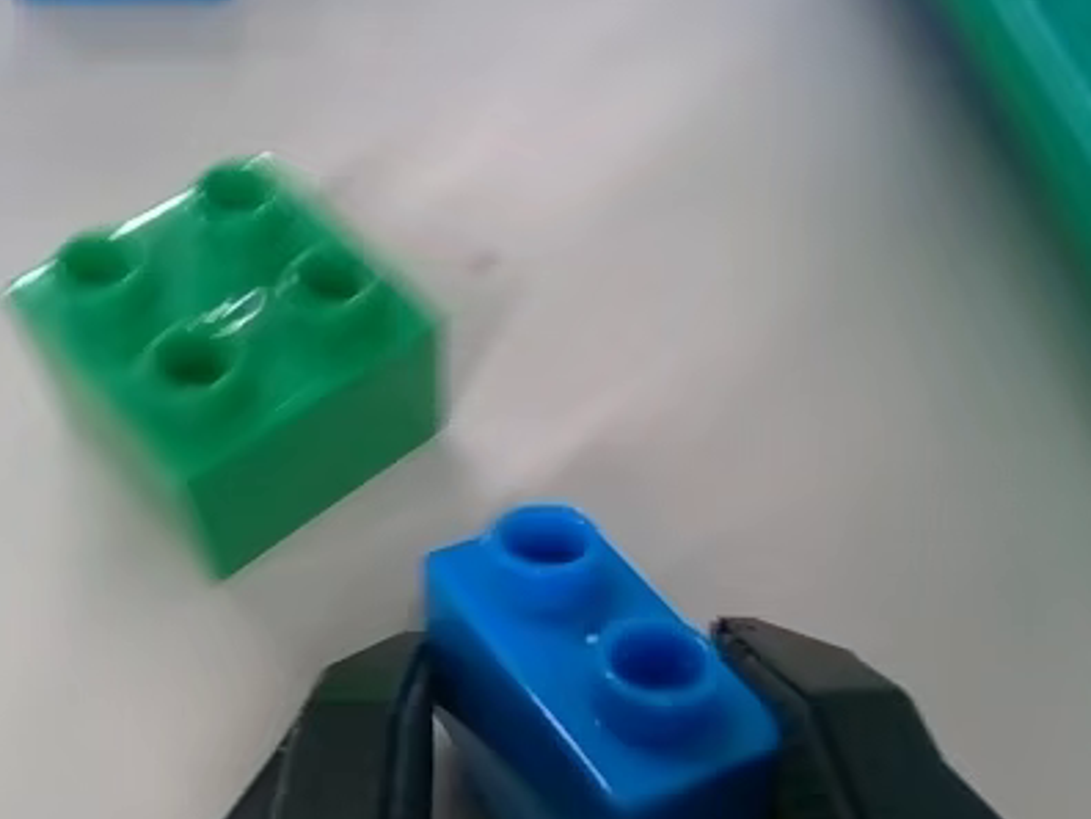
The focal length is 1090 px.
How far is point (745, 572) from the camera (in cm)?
12.4
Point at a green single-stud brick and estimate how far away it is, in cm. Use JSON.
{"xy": [224, 337], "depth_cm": 10.7}
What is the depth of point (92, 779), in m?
0.112
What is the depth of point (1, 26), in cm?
16.2
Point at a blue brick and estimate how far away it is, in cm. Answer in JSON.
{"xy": [615, 751], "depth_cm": 7.8}
